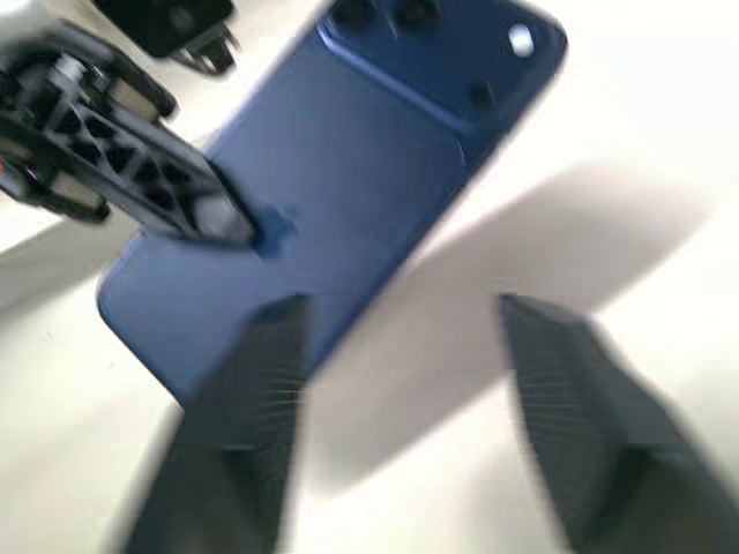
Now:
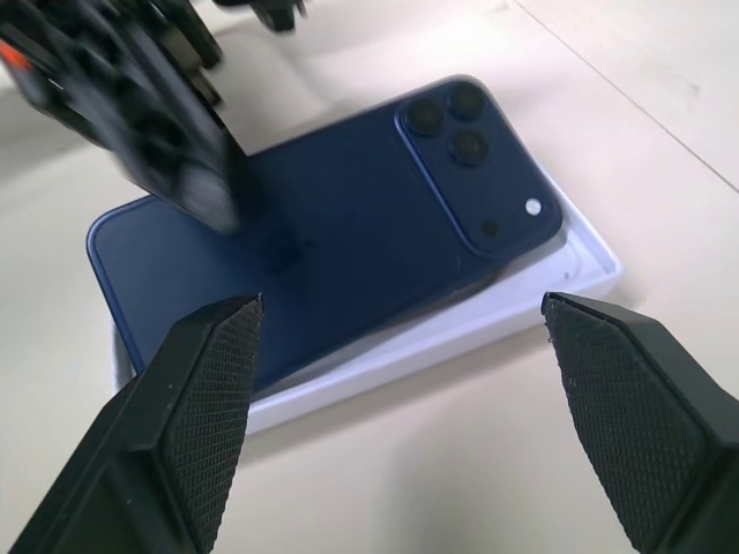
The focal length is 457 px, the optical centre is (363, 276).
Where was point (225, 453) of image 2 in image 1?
on the gripper
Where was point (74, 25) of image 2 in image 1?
moved
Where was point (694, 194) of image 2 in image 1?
out of view
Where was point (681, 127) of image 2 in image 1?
out of view
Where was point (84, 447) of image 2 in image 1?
on the gripper
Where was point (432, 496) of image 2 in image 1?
out of view
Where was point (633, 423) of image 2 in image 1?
on the gripper
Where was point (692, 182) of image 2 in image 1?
out of view
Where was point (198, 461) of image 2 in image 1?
on the gripper
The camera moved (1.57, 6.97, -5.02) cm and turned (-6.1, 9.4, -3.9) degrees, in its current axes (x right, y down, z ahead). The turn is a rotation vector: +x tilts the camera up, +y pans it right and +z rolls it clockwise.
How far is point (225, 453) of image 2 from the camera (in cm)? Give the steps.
In image 1: it moves with the camera, so can't triangulate
Estimated depth ≈ 7.6 cm
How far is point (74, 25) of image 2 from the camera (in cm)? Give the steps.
In image 1: it moved, so can't triangulate
Estimated depth ≈ 11.0 cm
